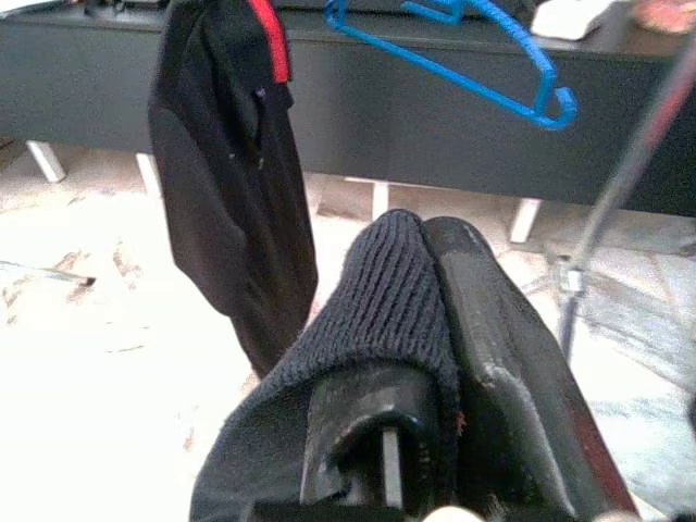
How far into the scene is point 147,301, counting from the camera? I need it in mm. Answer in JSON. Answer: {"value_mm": 1107}
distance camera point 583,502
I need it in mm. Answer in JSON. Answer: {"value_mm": 65}
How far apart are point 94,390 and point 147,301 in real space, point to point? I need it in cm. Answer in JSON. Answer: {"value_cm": 24.7}
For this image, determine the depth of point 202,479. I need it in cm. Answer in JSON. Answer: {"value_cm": 9.4}
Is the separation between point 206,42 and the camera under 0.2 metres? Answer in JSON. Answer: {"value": false}
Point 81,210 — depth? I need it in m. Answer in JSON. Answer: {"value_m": 1.382}
